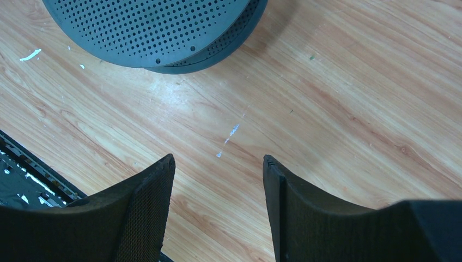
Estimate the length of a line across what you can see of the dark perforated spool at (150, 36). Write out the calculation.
Actual span ≈ 15.6 cm
Opposite edges: (68, 36), (247, 36)
Span in pixels = 247 − 68 = 179 px
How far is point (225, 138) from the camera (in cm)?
25.2
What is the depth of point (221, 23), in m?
0.170
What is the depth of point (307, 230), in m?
0.065
